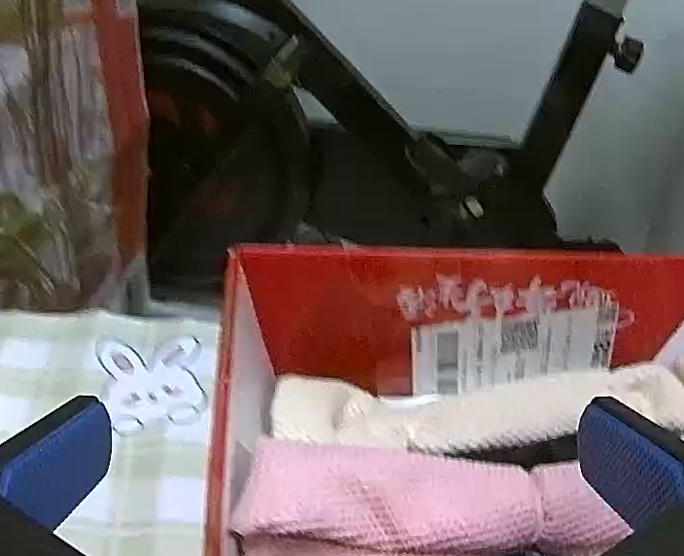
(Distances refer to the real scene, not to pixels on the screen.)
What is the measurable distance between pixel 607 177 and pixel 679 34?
1.037 feet

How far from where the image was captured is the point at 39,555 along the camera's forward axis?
7.1 cm

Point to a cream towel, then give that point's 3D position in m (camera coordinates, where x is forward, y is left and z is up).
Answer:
[501, 406], at (0.377, -0.085, -0.069)

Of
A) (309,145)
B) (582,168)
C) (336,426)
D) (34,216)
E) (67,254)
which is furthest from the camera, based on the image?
(582,168)

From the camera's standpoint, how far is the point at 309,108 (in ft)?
3.646

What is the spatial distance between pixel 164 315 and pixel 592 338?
934mm

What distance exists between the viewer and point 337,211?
1212mm

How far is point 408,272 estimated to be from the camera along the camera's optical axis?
1.324 ft

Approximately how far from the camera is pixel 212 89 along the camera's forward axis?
1057 millimetres

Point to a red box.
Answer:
[249, 314]

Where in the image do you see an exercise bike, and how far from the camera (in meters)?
(356,81), 1.038 meters

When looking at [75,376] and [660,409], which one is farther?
[75,376]

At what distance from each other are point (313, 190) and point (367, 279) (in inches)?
31.46

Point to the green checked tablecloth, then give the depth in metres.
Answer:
(6, 363), 0.480 metres

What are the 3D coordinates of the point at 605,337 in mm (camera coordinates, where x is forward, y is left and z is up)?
(439, -166, -39)

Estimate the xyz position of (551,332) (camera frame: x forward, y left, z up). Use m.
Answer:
(0.432, -0.128, -0.034)

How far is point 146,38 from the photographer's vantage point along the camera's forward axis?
103.1cm

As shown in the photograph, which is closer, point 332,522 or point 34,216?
point 332,522

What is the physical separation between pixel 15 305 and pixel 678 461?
2.654 feet

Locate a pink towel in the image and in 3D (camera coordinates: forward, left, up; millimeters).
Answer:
[385,513], at (285, -17, -96)

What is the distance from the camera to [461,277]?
1.339 feet

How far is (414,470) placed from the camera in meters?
0.302
